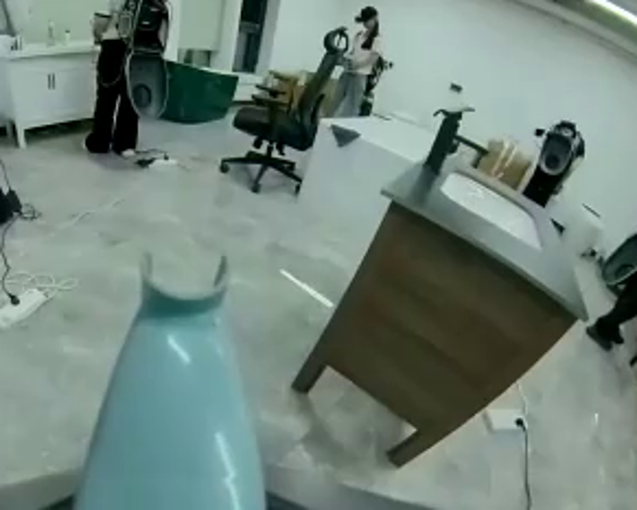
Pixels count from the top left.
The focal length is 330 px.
distance camera the surface at (338,244)
Round it. Reply in plain English. Around 203 cm.
Is the surface at (16,119) in excess of 100 cm from the lens? yes
What is the distance between the camera and the surface at (322,270)? Round it. Reply in plain English. I'd estimate 176 cm.
Estimate the extra distance from the camera to the surface at (292,206) compared with the surface at (252,366). Round it. Reply in plain English. Depth difference is 112 cm.
Estimate how far the surface at (292,206) lies from the surface at (322,270) in the physical scene. Round it. Reply in plain English. roughly 65 cm
In this picture, how far from the camera is the surface at (287,219)? Round it. Reply in plain English. 208 cm.
What distance is the surface at (55,73) from the camera at? Round it. Reply in plain English. Around 204 cm.
what is distance between the surface at (338,244) and the surface at (55,73)
Round it. Reply in plain English. About 268 cm.
